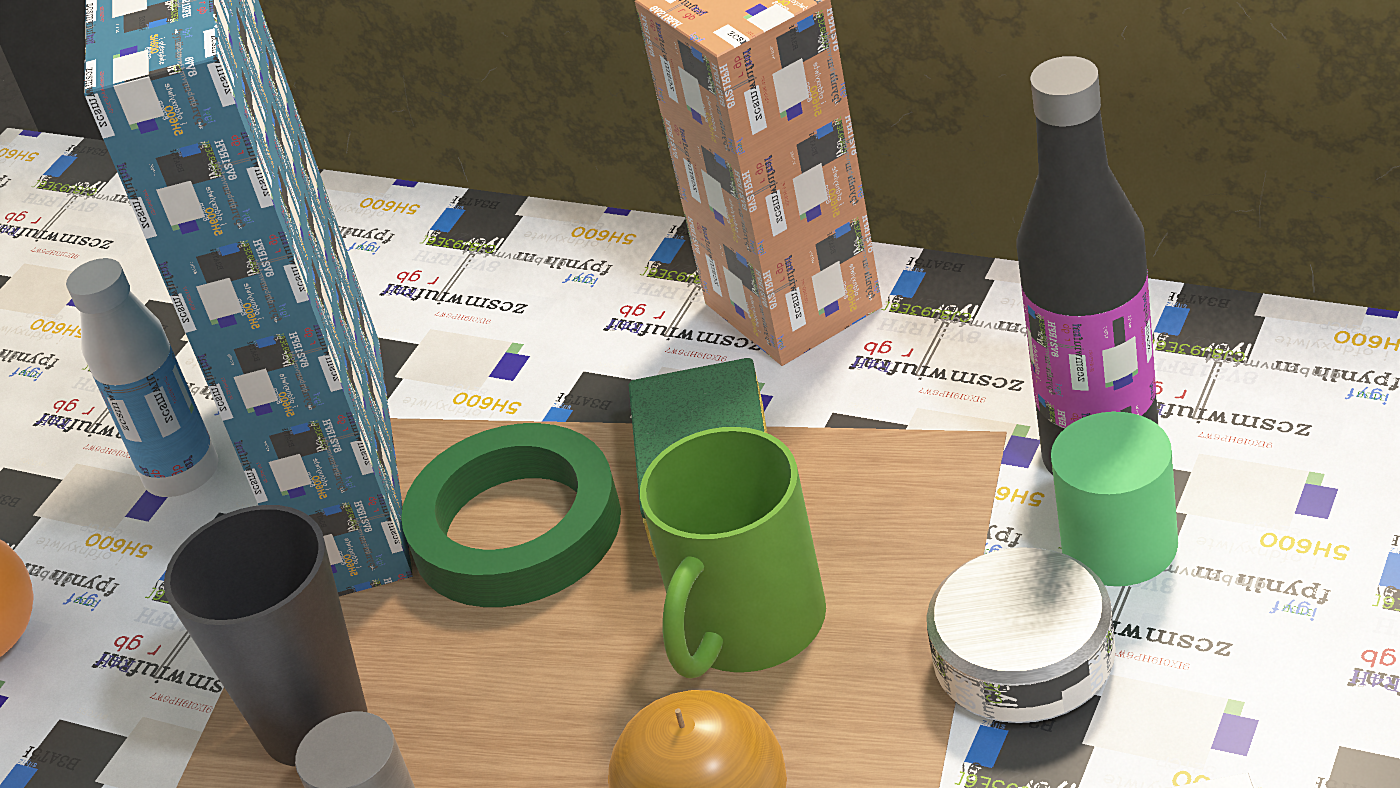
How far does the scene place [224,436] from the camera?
1.354m

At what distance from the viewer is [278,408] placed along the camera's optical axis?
115.2 centimetres

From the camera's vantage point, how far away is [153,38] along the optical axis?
1.049 meters

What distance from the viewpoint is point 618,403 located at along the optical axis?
1.314 meters

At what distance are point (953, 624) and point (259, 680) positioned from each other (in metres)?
0.321

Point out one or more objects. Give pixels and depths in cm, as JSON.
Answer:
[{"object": "bottle", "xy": [1082, 265], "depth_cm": 110.5}, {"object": "box", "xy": [253, 263], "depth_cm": 109.7}]

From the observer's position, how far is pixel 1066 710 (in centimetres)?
108.7

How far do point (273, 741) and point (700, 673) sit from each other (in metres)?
0.209

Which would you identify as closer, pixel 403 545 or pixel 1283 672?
pixel 1283 672

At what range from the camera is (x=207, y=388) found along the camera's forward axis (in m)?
1.390

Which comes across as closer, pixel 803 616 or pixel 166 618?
pixel 803 616

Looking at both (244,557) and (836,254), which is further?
(836,254)

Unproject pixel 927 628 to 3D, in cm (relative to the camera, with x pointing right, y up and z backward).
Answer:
(10.5, -10.8, -110.5)

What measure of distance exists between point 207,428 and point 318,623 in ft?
0.973

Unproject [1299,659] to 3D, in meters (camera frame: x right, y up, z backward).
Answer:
(0.274, -0.122, -1.094)

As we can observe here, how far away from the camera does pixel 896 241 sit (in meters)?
1.588

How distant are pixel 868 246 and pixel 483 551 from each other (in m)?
0.274

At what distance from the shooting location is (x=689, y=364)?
1327mm
